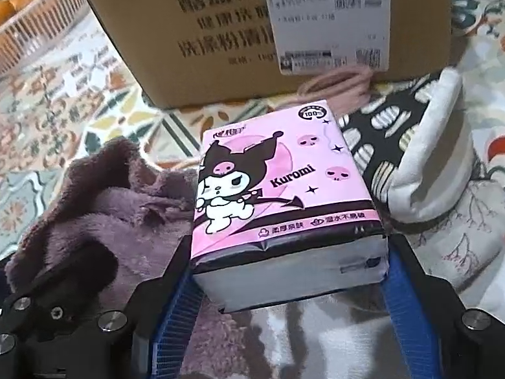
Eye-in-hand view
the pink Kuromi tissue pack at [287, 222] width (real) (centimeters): 5
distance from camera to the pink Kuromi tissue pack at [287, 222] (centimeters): 10
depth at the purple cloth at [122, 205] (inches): 6
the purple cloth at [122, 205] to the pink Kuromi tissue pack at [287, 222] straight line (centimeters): 8
